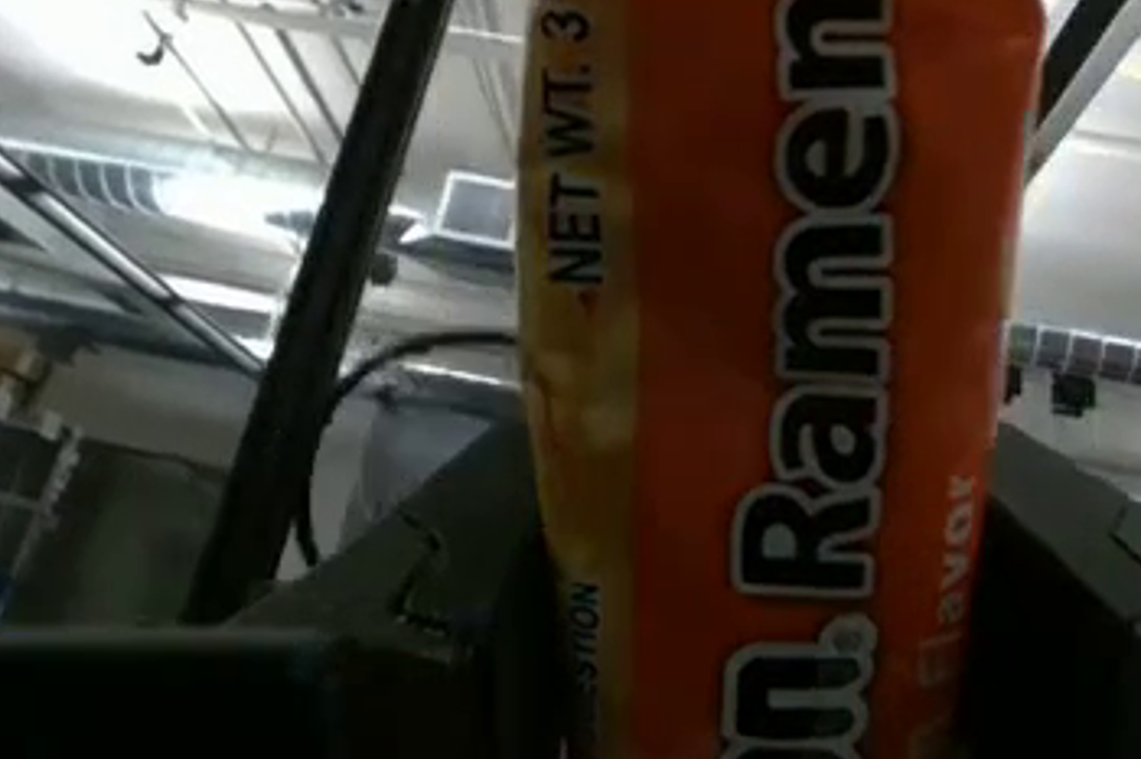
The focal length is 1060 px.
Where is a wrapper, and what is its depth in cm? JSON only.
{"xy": [770, 294], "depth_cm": 6.8}
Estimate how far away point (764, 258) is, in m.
0.068
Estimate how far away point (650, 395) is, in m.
0.070
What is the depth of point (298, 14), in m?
3.373
